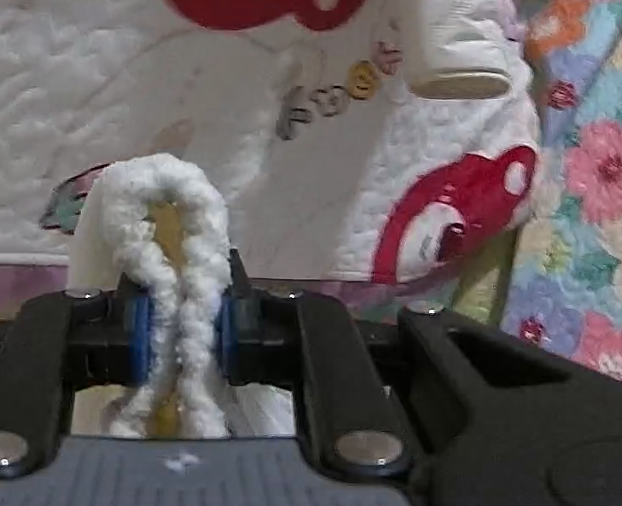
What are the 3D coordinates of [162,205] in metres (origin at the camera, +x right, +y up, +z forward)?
(-0.029, 0.009, 0.124)

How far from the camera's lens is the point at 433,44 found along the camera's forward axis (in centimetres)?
41.5

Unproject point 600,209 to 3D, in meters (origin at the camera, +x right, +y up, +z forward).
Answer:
(0.417, 0.042, 0.853)

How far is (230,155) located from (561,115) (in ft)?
1.923

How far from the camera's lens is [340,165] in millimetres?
631

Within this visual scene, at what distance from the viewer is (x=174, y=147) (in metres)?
0.502

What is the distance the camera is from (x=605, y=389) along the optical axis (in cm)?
7.8

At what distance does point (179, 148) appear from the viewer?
1.657 feet

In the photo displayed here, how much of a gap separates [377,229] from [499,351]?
626mm

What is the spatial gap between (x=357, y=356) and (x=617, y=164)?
2.909 feet

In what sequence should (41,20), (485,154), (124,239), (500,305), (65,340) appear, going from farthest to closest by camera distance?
1. (500,305)
2. (485,154)
3. (41,20)
4. (124,239)
5. (65,340)

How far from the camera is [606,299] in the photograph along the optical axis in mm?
828

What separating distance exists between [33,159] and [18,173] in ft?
0.051

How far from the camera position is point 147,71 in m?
0.442

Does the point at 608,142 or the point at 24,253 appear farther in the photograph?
the point at 608,142

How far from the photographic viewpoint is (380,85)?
1.988ft

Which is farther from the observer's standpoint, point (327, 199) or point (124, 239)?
point (327, 199)

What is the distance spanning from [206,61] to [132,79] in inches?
2.48

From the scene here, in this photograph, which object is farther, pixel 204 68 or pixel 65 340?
pixel 204 68

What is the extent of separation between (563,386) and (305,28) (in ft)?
1.571

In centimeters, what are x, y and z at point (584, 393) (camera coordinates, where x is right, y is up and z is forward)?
(3.6, -2.0, 7.7)

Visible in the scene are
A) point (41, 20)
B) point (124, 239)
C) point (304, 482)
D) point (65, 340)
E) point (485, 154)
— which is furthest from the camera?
point (485, 154)

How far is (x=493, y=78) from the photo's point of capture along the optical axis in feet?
1.396
